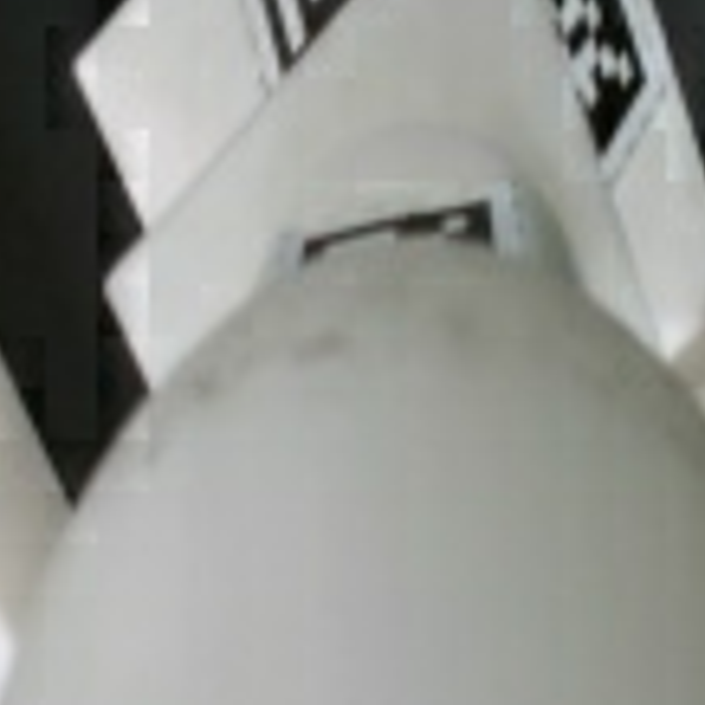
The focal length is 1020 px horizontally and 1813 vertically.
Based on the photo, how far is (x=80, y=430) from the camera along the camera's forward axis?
0.20m

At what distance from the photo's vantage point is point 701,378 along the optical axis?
0.18m

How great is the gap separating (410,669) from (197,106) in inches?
5.14

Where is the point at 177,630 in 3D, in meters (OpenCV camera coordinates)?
(-0.009, 0.008, 0.056)

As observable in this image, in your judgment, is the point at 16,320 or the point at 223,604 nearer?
the point at 223,604

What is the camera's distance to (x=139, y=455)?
0.208 ft

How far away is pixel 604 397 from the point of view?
0.06 meters

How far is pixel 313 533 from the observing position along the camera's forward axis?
56 mm

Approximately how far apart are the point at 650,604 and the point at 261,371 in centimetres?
2.4

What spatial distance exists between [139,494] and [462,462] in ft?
0.06

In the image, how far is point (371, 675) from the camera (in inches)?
2.06

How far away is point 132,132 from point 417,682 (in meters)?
0.14

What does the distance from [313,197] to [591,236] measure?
0.03 m

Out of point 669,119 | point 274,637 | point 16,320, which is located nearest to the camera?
point 274,637

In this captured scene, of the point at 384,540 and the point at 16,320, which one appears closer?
the point at 384,540

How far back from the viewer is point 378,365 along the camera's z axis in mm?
60

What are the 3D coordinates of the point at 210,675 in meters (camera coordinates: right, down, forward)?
(-0.007, 0.010, 0.054)

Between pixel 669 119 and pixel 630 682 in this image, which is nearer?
pixel 630 682

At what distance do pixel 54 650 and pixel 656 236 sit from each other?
0.431 ft

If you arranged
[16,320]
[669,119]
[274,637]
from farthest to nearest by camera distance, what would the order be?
[16,320] > [669,119] > [274,637]

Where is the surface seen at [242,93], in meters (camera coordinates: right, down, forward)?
(-0.018, -0.024, 0.172)

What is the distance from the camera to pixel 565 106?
0.396 ft

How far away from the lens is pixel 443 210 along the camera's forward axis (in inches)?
4.35
